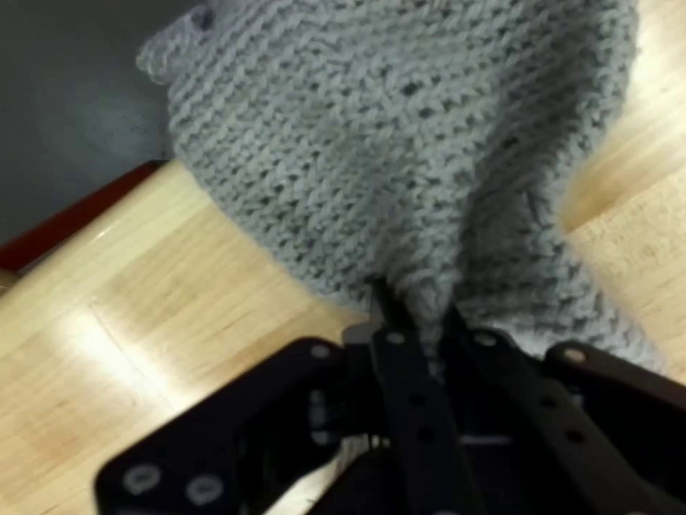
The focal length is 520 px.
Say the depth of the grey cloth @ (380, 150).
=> 6.2 inches
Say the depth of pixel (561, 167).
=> 6.0 inches
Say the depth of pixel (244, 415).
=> 3.8 inches
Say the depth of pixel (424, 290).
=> 5.9 inches
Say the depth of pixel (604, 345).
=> 6.5 inches
